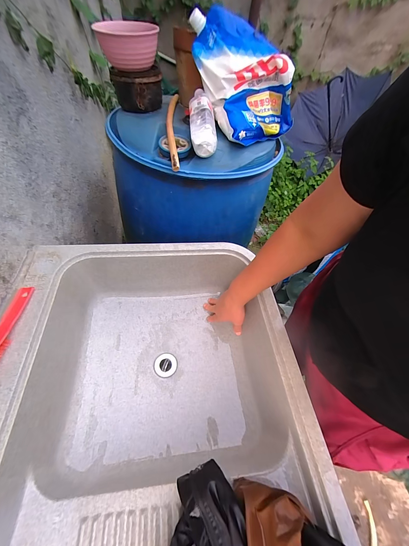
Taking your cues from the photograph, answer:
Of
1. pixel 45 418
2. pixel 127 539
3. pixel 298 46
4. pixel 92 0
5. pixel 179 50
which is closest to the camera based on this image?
pixel 127 539

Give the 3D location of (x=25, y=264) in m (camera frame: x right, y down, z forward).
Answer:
(-0.404, -0.019, 0.484)

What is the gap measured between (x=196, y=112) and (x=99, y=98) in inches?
25.87

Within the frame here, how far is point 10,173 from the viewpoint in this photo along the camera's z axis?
0.46 m

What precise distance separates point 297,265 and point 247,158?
347 millimetres

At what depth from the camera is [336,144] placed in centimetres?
205.1

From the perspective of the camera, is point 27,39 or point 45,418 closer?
point 45,418

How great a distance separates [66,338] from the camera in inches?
20.60

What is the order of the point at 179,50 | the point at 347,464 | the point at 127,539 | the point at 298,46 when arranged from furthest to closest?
1. the point at 298,46
2. the point at 179,50
3. the point at 347,464
4. the point at 127,539

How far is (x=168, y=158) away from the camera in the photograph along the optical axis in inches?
21.93

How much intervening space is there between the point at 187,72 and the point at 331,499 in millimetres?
957

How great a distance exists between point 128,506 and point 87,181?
3.167 ft

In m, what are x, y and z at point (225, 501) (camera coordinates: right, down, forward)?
(0.028, 0.300, 0.281)

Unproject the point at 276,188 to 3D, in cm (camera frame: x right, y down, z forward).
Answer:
(59.5, -70.3, 177.9)

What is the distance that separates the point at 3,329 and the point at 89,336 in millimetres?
212

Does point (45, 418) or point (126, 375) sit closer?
point (45, 418)

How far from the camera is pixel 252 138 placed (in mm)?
595

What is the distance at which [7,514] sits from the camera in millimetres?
309

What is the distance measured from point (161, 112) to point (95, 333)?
67.6 centimetres

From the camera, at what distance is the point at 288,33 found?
169.1 centimetres

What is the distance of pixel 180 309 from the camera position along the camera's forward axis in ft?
2.21

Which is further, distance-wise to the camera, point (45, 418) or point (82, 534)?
point (45, 418)

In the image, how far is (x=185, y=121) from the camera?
62.1cm
